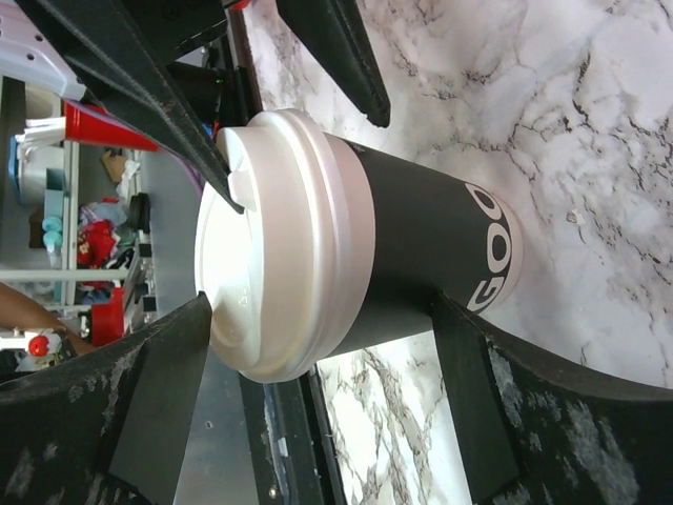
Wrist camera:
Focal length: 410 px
Measured in 3D, the distance from the cup located at (421, 242) to the spot at pixel (590, 192) is 3in.
The distance between the lens and the cup located at (421, 242) is 5in.
Judging by eye, the spot at pixel (40, 159) is 80in from the camera.
The spot at pixel (70, 409) appears at a camera distance of 3in.
The actual distance between the spot at pixel (624, 328) and the spot at pixel (36, 247) is close to 99in.
A straight line from the spot at pixel (99, 209) to the spot at pixel (40, 159) would be 15in long.
